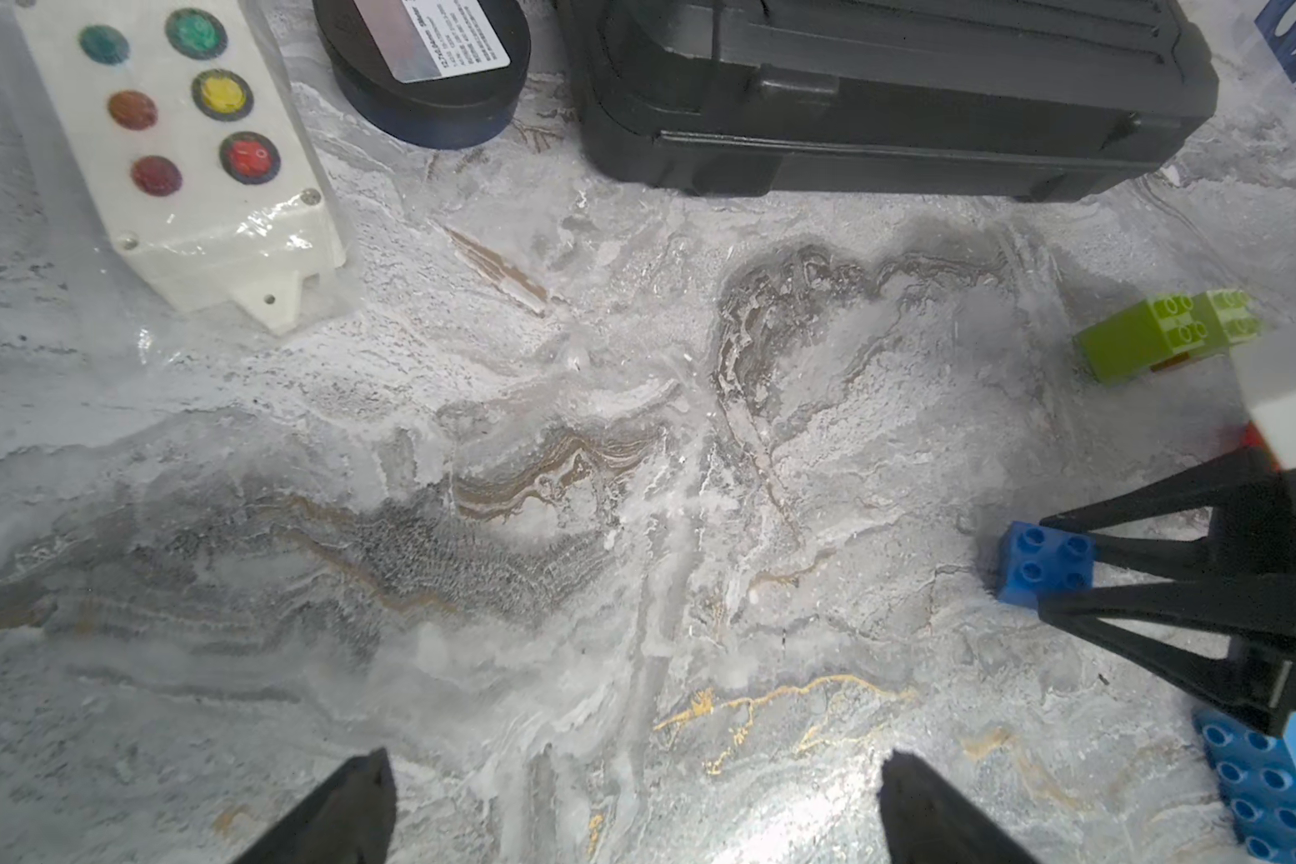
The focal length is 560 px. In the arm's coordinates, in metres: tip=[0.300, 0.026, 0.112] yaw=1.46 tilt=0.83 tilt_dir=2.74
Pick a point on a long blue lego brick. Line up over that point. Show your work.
Long blue lego brick: at (1291, 824)
Where the gripper would land: (546, 728)
Error right in the picture ≈ 0.334 m
Error up in the picture ≈ -0.045 m
Picture right, in the arm's axes = (cos(yaw), sin(yaw)) = (cos(1.46), sin(1.46)) = (0.111, 0.994)
Picture up, in the arm's axes = (-sin(yaw), cos(yaw)) = (-0.994, 0.111)
Move = error right × picture right + error up × picture up = 0.334 × (0.111, 0.994) + (-0.045) × (-0.994, 0.111) = (0.082, 0.327) m
Goal = tip + move = (0.300, 0.026) + (0.082, 0.327) = (0.382, 0.353) m
Distance to move = √(0.082² + 0.327²) = 0.337 m
Lined up before moving (within 0.02 m)? 0.337 ≥ 0.02, so no
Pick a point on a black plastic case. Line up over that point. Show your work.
Black plastic case: at (1029, 98)
Where the gripper would land: (546, 728)
Error right in the picture ≈ 0.195 m
Error up in the picture ≈ 0.247 m
Picture right, in the arm's axes = (cos(yaw), sin(yaw)) = (cos(1.46), sin(1.46)) = (0.111, 0.994)
Picture up, in the arm's axes = (-sin(yaw), cos(yaw)) = (-0.994, 0.111)
Move = error right × picture right + error up × picture up = 0.195 × (0.111, 0.994) + 0.247 × (-0.994, 0.111) = (-0.224, 0.221) m
Goal = tip + move = (0.300, 0.026) + (-0.224, 0.221) = (0.076, 0.247) m
Distance to move = √((-0.224)² + 0.221²) = 0.315 m
Lined up before moving (within 0.02 m)? 0.315 ≥ 0.02, so no
